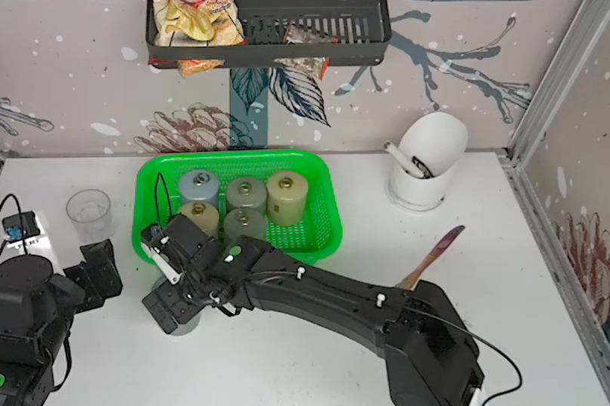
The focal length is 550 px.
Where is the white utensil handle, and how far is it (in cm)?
(409, 165), 106.1 cm
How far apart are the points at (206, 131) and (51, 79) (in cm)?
34.7
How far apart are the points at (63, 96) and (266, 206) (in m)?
0.489
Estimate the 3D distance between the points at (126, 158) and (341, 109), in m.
0.495
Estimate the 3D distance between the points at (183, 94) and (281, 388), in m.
0.630
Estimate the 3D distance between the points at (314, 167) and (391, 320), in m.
0.582
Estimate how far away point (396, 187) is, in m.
1.105
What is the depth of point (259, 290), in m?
0.633
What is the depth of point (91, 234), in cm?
106.4
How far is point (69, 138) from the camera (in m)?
1.234
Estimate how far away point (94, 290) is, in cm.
67.3
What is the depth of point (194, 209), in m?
1.005
